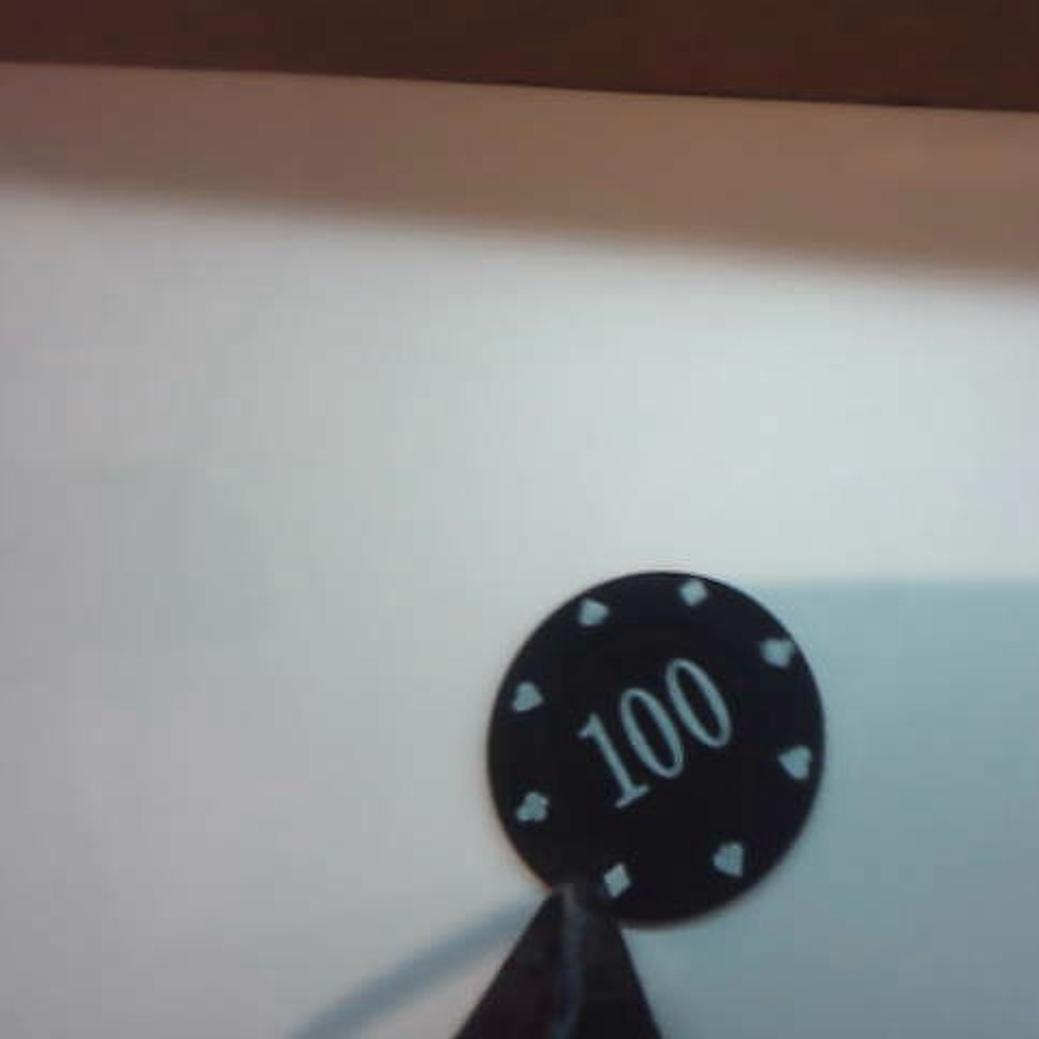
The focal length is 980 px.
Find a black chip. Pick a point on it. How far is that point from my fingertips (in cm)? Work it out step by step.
Where the fingertips would meet: pixel (576, 899), depth ≈ 9.6 cm
Black chip: pixel (659, 734), depth ≈ 11.2 cm
Ahead = object depth - fingertip depth = 11.2 - 9.6 = 1.6 cm
Right of the fingertips ≈ 0.8 cm
Down from the fingertips ≈ -1.2 cm
Distance = √(ahead² + right² + down²) = √(1.6² + 0.8² + (-1.2)²) = 2.2 cm
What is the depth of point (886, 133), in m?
0.136
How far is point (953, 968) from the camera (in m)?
0.099
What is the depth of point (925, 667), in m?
0.110
